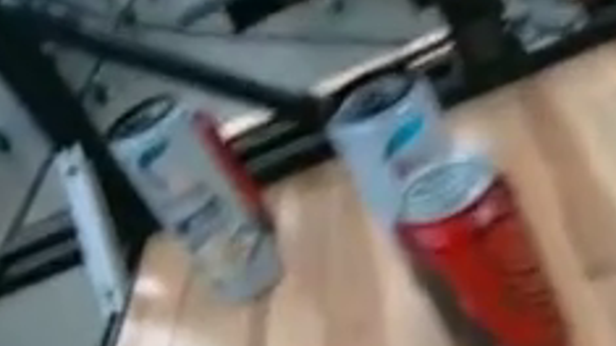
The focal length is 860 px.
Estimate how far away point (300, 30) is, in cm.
103.4
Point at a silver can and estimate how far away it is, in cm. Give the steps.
Position in the image: (197, 190)
Edge pixels: (140, 102), (265, 290)
Size in the image = sqrt((265 - 140)^2 + (290 - 102)^2) = 226 px
Actual size ≈ 16.1 cm
Depth = focal length * actual size / size in the image = 860 * 16.1 / 226 = 61.3 cm
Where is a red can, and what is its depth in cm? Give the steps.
Position in the image: (465, 234)
Edge pixels: (429, 294), (537, 247)
Size in the image = sqrt((537 - 429)^2 + (294 - 247)^2) = 118 px
Actual size ≈ 5.9 cm
Depth = focal length * actual size / size in the image = 860 * 5.9 / 118 = 43.0 cm
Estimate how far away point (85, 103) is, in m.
0.733
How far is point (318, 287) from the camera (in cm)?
62.9
